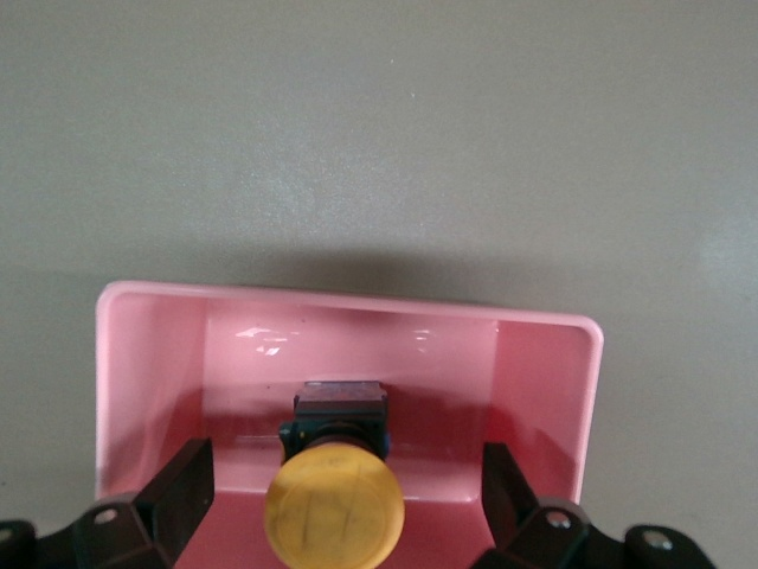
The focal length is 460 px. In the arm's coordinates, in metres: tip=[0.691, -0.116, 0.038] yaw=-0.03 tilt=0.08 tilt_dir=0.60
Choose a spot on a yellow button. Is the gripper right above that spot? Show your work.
Yellow button: pixel (334, 510)
Where the gripper would land: (351, 453)
Offset right in the image ≈ -0.005 m
Offset up in the image ≈ 0.001 m
Image right, in the arm's axes = (cos(yaw), sin(yaw)) = (cos(-0.03), sin(-0.03)) = (1.000, -0.030)
Image up, in the arm's axes = (-sin(yaw), cos(yaw)) = (0.030, 1.000)
Move = offset right × image right + offset up × image up = -0.005 × (1.000, -0.030) + 0.001 × (0.030, 1.000) = (-0.005, 0.001) m
Target = tip + move = (0.691, -0.116) + (-0.005, 0.001) = (0.686, -0.115) m
Distance to move = √((-0.005)² + 0.001²) = 0.005 m
Lined up (within 0.02 m)? 0.005 < 0.02, so yes
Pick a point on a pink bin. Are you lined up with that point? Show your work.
Pink bin: pixel (154, 356)
Where the gripper would land: (351, 453)
Offset right in the image ≈ -0.064 m
Offset up in the image ≈ 0.038 m
Image right, in the arm's axes = (cos(yaw), sin(yaw)) = (cos(-0.03), sin(-0.03)) = (1.000, -0.030)
Image up, in the arm's axes = (-sin(yaw), cos(yaw)) = (0.030, 1.000)
Move = offset right × image right + offset up × image up = -0.064 × (1.000, -0.030) + 0.038 × (0.030, 1.000) = (-0.063, 0.040) m
Target = tip + move = (0.691, -0.116) + (-0.063, 0.040) = (0.628, -0.076) m
Distance to move = √((-0.063)² + 0.040²) = 0.075 m
Lined up (within 0.02 m)? 0.075 ≥ 0.02, so no
